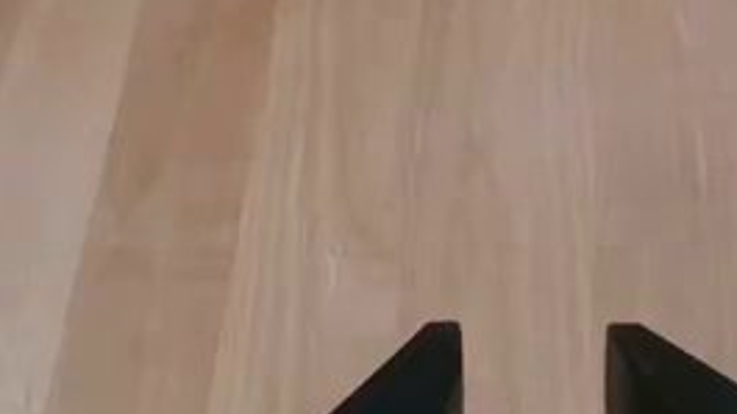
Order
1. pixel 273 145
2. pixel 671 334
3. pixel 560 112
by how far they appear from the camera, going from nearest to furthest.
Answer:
pixel 671 334
pixel 560 112
pixel 273 145

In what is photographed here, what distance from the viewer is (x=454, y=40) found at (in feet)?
0.817

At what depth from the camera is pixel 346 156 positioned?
0.244m

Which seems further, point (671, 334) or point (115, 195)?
point (115, 195)

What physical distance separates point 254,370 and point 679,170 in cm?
11.4

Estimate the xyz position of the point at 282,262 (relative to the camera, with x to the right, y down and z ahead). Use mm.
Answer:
(-22, 14, 235)

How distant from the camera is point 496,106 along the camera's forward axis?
9.26 inches

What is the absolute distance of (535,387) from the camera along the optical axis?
19.9 centimetres

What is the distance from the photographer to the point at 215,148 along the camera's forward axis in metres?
0.260

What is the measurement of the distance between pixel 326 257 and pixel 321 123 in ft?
0.133

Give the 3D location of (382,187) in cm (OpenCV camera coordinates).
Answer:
(0.4, -0.5, 23.6)

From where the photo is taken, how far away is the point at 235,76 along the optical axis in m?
0.270

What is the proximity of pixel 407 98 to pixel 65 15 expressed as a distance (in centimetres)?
13.0

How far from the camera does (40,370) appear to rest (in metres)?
0.246

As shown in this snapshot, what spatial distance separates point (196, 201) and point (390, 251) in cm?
6.1

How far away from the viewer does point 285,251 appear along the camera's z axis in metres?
0.237

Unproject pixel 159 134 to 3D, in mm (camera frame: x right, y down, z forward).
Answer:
(-60, -21, 269)

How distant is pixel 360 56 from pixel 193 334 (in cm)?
8.9

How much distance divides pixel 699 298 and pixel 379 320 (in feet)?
0.246

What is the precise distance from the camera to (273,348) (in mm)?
225

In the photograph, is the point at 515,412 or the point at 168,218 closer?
the point at 515,412

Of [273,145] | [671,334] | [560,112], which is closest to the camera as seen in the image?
[671,334]

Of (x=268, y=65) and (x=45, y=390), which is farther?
(x=268, y=65)
